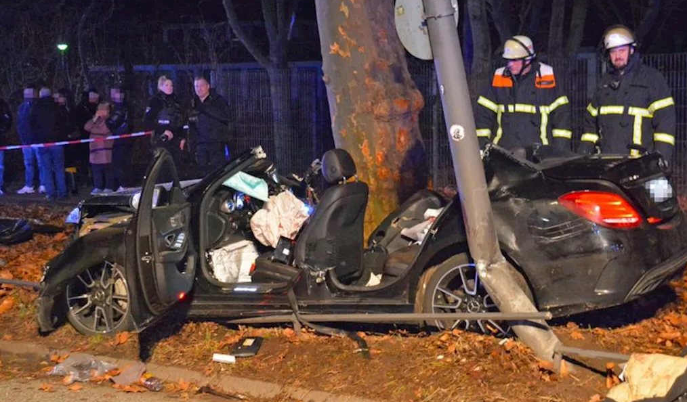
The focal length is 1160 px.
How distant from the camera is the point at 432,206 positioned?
8.55 meters

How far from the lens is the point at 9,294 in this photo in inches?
409

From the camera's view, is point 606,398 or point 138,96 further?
point 138,96

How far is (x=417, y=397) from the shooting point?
674 cm

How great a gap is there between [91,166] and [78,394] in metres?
13.2

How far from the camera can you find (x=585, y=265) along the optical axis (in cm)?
690

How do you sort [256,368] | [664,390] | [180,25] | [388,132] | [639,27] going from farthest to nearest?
[180,25], [639,27], [388,132], [256,368], [664,390]

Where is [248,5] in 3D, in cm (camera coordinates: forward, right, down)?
(4302, -350, -722)

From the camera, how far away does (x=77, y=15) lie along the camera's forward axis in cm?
3264

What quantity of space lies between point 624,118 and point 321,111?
10128 millimetres

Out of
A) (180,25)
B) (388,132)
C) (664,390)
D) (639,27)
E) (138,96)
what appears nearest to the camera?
(664,390)

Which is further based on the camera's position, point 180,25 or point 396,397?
point 180,25

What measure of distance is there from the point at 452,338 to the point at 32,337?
145 inches

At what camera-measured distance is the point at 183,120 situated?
57.0 ft

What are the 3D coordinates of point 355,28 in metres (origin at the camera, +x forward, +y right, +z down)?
(9.59, 0.10, -1.43)

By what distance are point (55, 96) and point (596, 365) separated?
1697 cm

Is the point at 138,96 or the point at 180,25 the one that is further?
the point at 180,25

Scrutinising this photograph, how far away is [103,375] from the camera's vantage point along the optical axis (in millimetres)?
8129

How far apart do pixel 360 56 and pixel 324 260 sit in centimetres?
223

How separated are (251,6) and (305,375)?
36611 mm

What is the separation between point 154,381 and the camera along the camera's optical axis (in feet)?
25.9

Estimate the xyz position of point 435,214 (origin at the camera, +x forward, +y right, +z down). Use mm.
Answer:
(8405, 670, 96)

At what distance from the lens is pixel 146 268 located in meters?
7.49
